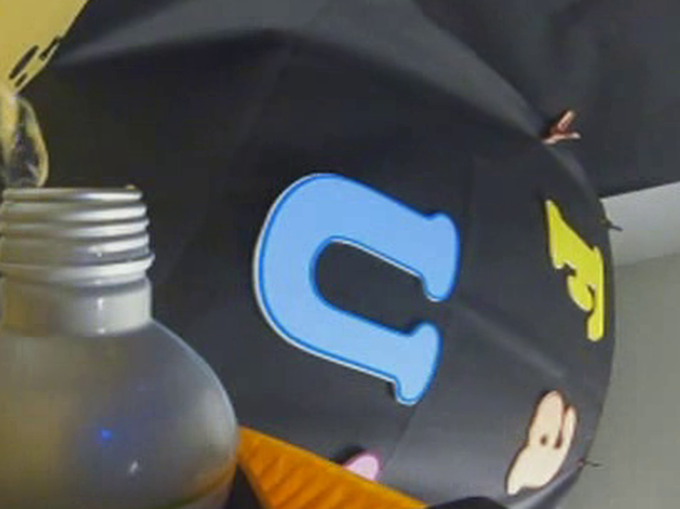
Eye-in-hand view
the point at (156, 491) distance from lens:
3in.
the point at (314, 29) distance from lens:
28in.
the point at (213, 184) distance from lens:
25in.
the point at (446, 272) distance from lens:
30in.
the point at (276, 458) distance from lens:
5in.
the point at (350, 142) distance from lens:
28in.
